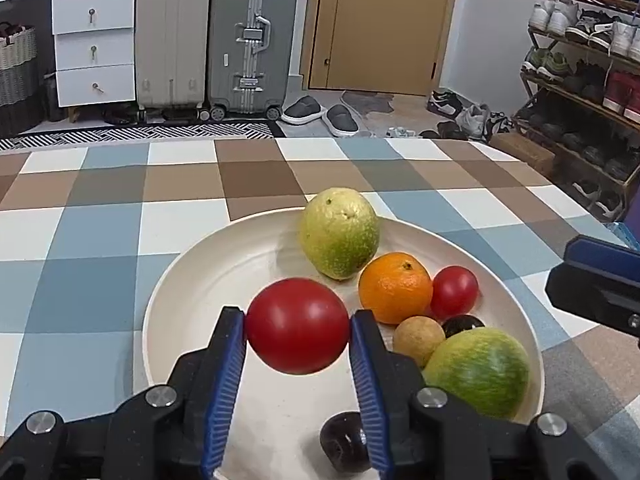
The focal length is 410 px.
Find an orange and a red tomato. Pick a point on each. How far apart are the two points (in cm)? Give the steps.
Orange: at (394, 288), depth ≈ 19.9 cm
Red tomato: at (295, 320), depth ≈ 11.0 cm
Difference in the image plane ≈ 5.1 cm
Depth difference = 19.9 - 11.0 = 8.9 cm
Straight-line distance = √(difference in the image plane² + depth difference²) = √(5.1² + 8.9²) = 10.3 cm
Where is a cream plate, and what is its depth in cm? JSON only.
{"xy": [274, 463], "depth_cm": 14.2}
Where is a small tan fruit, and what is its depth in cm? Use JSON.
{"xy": [416, 335], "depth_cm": 18.1}
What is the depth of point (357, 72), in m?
2.281
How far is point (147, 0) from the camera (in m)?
1.340
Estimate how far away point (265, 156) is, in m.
0.390
